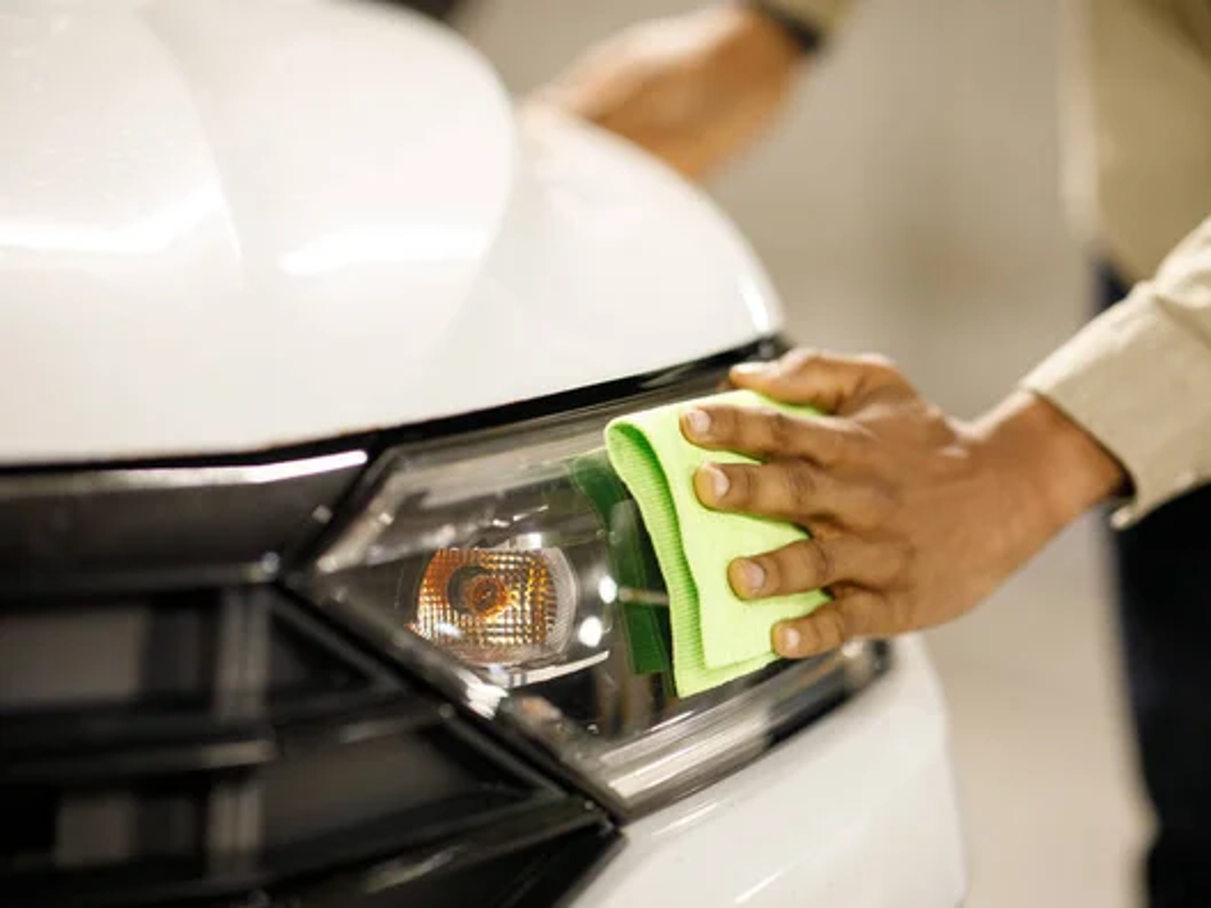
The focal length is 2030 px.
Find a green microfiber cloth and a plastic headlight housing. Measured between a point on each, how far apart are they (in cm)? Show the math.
Green microfiber cloth: pixel (702, 549), depth ≈ 95.2 cm
Plastic headlight housing: pixel (558, 613), depth ≈ 93.1 cm
Gap across the image ≈ 7.2 cm
Depth gap = 95.2 - 93.1 = 2.1 cm
Distance = sqrt(gap across the image^2 + depth gap^2) = sqrt(7.2^2 + 2.1^2) = 7.5 cm
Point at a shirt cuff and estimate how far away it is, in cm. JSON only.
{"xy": [1147, 400], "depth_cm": 110.5}
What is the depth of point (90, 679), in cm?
82.4
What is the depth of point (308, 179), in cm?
97.5
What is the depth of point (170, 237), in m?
0.906
